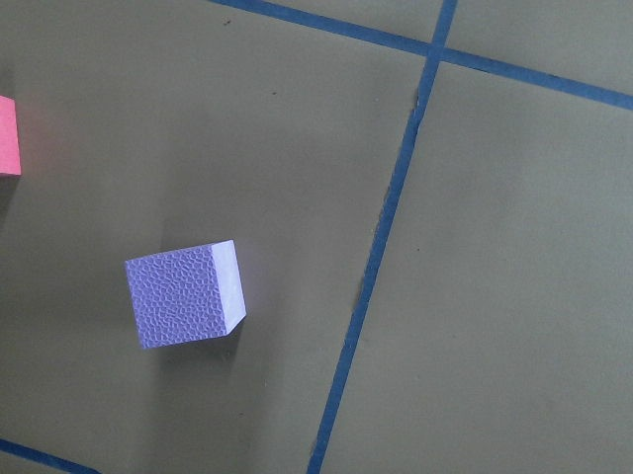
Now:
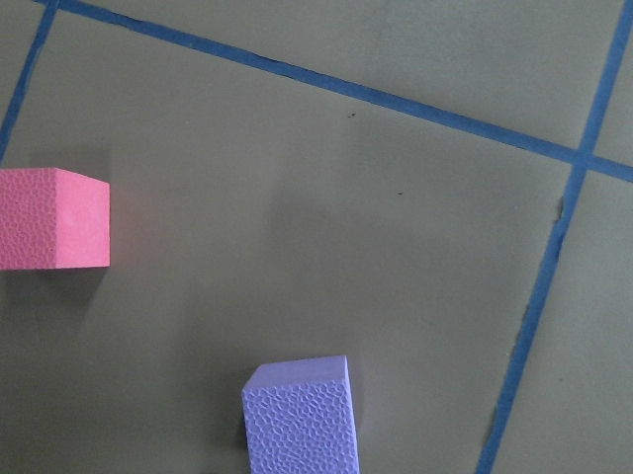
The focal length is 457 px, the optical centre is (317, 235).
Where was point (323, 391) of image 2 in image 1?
[193, 257]
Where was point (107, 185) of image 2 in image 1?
[11, 101]
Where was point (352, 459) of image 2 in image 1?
[220, 312]
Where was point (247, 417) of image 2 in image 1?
[131, 283]
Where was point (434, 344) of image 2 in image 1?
[309, 225]
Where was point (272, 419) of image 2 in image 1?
[151, 283]
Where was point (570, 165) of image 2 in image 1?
[424, 58]
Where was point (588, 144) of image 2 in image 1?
[441, 37]
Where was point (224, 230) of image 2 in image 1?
[119, 135]
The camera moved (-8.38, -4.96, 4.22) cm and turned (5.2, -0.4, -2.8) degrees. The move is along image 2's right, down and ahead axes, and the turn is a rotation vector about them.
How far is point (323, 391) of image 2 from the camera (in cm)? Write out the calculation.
Same point in image 1: (193, 257)
Lens distortion: small
Without the rotation = (193, 257) rotated by (-5.2, 0.4, 2.8) degrees = (194, 293)
Parallax in x = 194 − 323 = -129 px
Pixels from centre = 194 − 317 = -123 px
Depth = (focal length × move right − pixels from centre × move ahead) ÷ parallax = (457 × (-8.38) − (-123) × 4.22) ÷ (-129) = (-3829.66 − (-519.06)) ÷ (-129) = -3310.6 ÷ (-129) = 25.7 cm
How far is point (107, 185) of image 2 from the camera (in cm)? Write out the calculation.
Same point in image 1: (11, 101)
Lens distortion: small
Without the rotation = (11, 101) rotated by (-5.2, 0.4, 2.8) degrees = (28, 131)
Parallax in x = 28 − 107 = -79 px
Pixels from centre = 28 − 317 = -289 px
Depth = (focal length × move right − pixels from centre × move ahead) ÷ parallax = (457 × (-8.38) − (-289) × 4.22) ÷ (-79) = (-3829.66 − (-1219.58)) ÷ (-79) = -2610.08 ÷ (-79) = 33.0 cm
